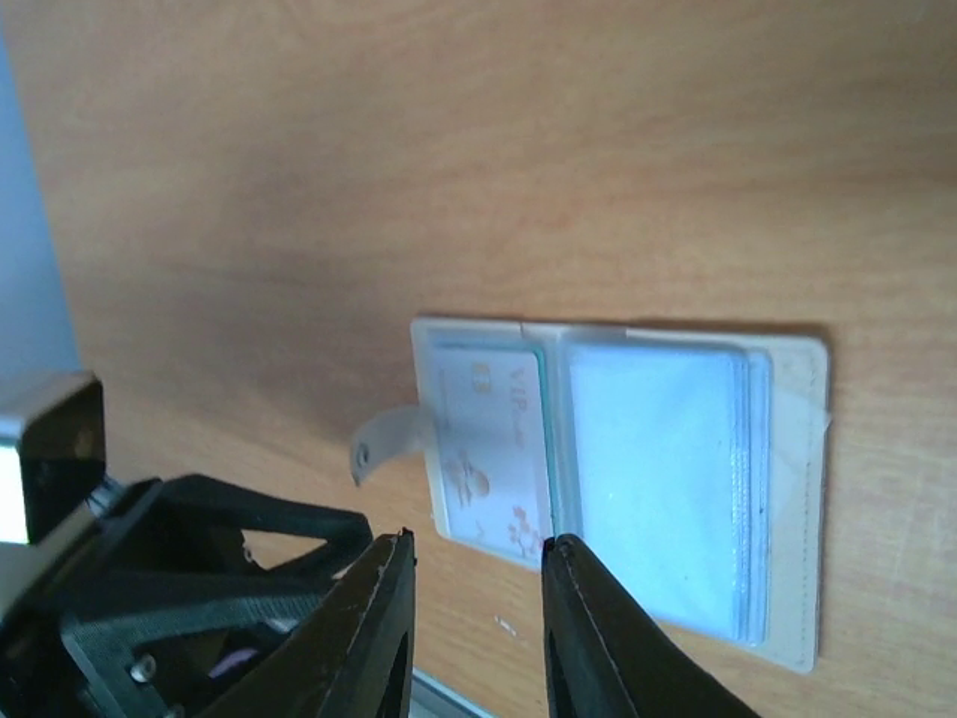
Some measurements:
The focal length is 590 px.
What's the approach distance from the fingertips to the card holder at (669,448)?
Approx. 85 mm

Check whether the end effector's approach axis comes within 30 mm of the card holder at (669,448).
No

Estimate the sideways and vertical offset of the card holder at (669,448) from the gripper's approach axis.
Right 61 mm, then down 36 mm

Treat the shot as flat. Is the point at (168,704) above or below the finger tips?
Below

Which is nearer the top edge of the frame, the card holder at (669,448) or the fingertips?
The card holder at (669,448)

